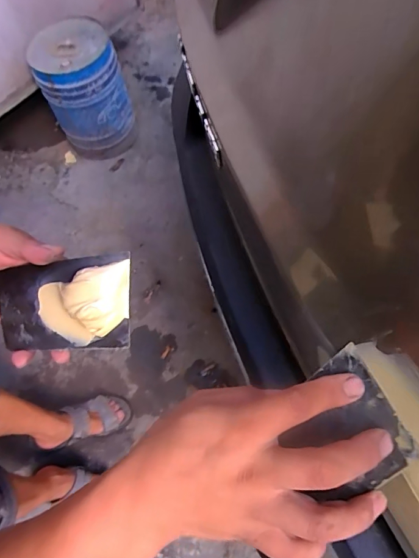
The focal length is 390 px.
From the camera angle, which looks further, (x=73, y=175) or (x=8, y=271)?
(x=73, y=175)

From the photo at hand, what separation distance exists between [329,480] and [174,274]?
1072mm

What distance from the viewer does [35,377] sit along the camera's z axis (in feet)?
3.577

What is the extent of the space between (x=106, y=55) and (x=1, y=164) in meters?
0.626

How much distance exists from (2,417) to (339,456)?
81.5cm

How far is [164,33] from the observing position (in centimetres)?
160.4

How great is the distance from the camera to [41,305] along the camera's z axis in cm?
32.3

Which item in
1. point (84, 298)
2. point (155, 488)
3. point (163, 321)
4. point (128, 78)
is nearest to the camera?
point (155, 488)

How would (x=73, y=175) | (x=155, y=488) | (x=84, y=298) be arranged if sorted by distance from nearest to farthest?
(x=155, y=488) → (x=84, y=298) → (x=73, y=175)

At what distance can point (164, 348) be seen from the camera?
3.740ft

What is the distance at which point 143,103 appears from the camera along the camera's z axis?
156.7cm

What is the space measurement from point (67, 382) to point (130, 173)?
0.739 meters

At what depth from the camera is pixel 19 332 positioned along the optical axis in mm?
336

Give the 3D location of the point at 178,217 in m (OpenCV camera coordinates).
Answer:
(-0.105, -0.205, 1.333)

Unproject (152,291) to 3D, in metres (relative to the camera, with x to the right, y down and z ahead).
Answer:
(-0.176, 0.039, 1.213)

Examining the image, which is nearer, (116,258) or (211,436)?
(211,436)

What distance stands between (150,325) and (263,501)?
978 millimetres

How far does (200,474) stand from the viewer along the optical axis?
8.51 inches

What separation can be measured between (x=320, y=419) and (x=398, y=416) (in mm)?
47

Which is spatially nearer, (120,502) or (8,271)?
(120,502)

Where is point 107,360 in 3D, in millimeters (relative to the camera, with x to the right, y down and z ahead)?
(-301, 241, 1139)

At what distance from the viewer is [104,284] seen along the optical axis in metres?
0.289

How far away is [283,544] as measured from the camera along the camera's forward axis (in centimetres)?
22.2
